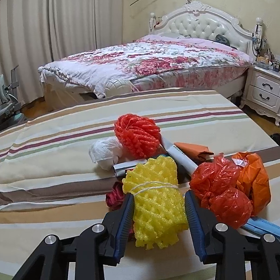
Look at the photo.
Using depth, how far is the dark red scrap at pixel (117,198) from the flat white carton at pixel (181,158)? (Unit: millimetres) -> 96mm.
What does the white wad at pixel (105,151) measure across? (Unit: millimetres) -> 46mm.
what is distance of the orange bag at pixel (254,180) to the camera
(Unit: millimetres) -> 157mm.
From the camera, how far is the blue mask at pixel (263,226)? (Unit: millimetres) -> 146mm.
